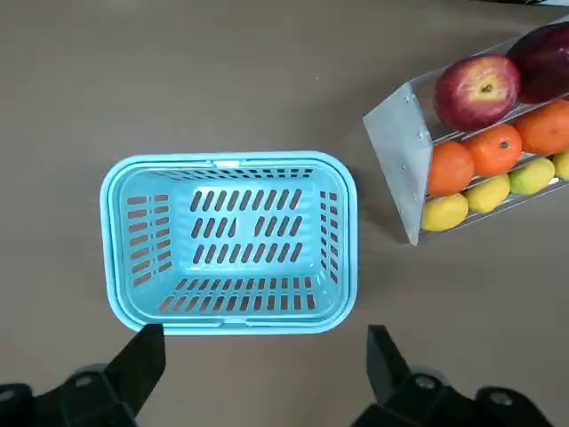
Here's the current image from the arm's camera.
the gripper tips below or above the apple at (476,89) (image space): below
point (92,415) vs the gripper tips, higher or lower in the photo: lower
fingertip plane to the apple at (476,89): 20.9 cm
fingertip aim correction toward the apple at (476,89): right 19.5 cm, up 15.4 cm
